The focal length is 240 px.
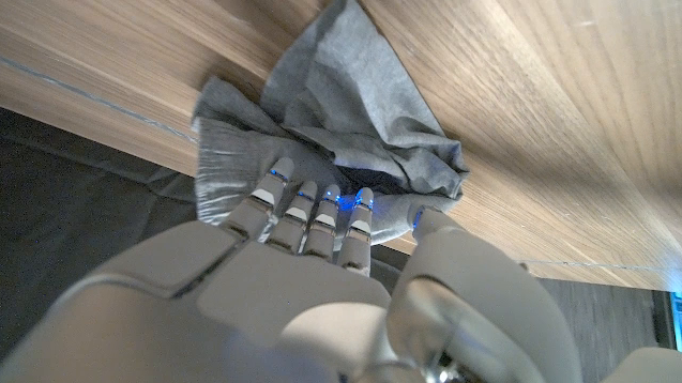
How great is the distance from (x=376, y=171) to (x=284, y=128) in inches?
3.17

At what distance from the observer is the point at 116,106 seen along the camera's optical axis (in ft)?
1.024

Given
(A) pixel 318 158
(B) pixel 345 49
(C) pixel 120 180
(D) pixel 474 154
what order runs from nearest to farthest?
(B) pixel 345 49
(A) pixel 318 158
(D) pixel 474 154
(C) pixel 120 180

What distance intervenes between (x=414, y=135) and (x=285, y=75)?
0.343 ft

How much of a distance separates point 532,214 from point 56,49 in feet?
1.978

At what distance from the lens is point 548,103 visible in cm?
17.4

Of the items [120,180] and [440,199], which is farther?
[120,180]

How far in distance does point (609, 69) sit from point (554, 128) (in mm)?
58

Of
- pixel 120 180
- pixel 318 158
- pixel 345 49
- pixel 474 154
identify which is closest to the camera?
pixel 345 49

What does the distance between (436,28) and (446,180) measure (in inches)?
4.38

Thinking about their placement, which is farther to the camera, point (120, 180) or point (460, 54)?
point (120, 180)

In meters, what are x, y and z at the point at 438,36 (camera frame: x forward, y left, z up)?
(0.145, -0.058, 0.086)

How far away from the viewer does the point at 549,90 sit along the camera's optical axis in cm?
16.4

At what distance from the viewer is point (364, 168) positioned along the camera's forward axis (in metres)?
0.187

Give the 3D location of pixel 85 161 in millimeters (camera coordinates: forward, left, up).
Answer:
(480, 526, 58)

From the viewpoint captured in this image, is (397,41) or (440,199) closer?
(397,41)

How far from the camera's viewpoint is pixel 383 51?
14.2 centimetres

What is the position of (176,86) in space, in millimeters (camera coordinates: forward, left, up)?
(245, 171, 101)

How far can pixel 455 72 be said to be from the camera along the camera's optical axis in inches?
6.51

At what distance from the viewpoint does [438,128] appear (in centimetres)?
18.9

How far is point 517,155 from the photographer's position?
23.6 cm

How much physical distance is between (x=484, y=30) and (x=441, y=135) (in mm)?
70

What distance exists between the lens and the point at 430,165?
0.202 metres
